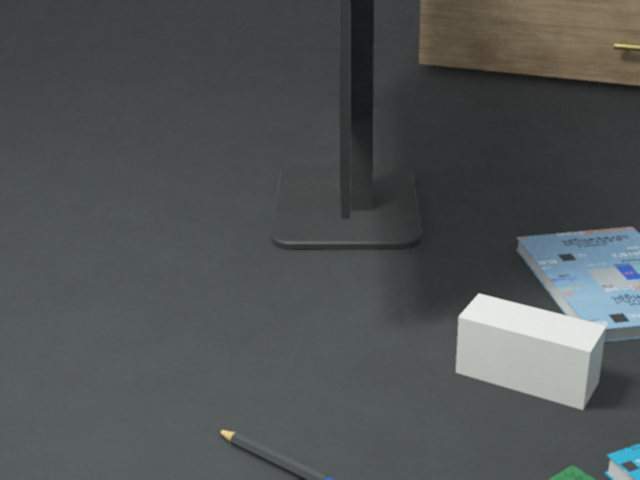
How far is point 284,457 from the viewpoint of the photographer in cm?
75.4

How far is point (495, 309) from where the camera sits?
854mm

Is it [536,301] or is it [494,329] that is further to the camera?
[536,301]

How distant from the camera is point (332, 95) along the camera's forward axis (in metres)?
1.57

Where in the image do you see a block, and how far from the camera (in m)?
[530,350], 0.820 m

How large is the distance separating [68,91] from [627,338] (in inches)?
40.87

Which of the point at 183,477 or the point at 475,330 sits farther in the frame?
the point at 475,330

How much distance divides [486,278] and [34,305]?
45.9cm

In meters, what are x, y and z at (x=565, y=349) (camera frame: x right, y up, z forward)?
(0.199, -0.089, 0.803)

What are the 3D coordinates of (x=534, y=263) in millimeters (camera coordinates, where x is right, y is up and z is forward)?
(223, -24, 1030)

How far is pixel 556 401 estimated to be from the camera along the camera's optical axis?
2.714ft

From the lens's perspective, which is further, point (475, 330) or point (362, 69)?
point (362, 69)

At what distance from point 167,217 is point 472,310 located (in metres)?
0.45

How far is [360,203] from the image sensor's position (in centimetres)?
114.8

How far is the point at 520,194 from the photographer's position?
1.21 m

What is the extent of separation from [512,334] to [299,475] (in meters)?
0.22

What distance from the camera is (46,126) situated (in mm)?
1460

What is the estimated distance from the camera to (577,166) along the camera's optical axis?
1288 millimetres
